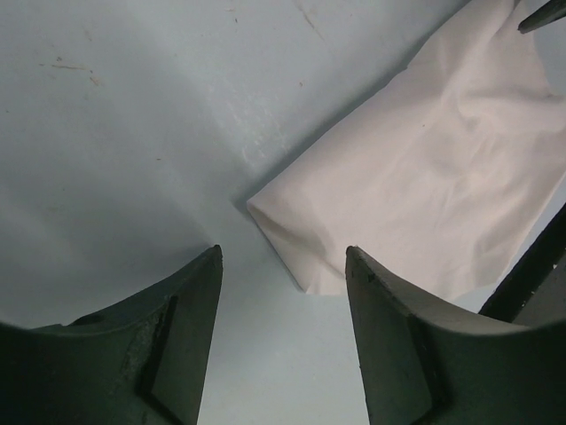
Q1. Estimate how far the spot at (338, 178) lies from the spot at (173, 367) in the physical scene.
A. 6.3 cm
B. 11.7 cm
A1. B

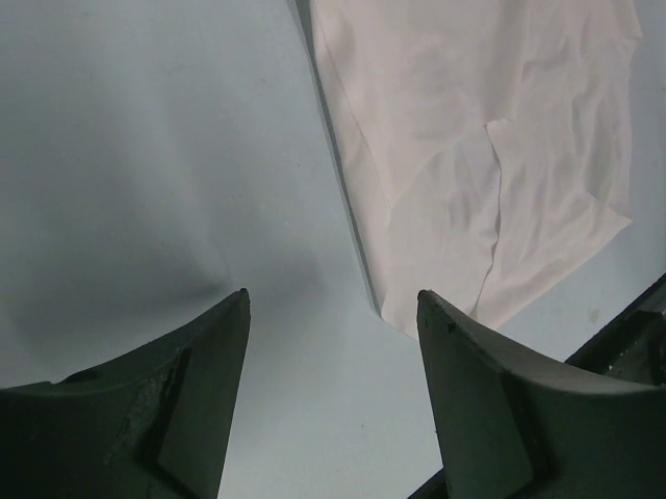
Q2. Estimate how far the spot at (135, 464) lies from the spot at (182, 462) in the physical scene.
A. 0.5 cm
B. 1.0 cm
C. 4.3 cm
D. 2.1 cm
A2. D

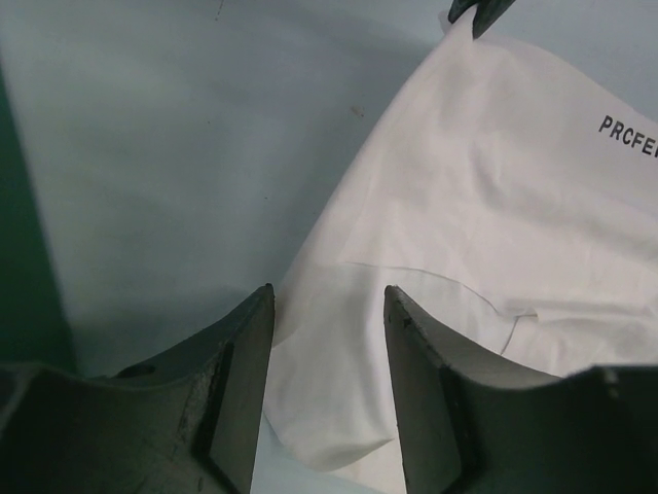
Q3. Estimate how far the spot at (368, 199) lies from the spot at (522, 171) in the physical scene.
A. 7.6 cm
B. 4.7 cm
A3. A

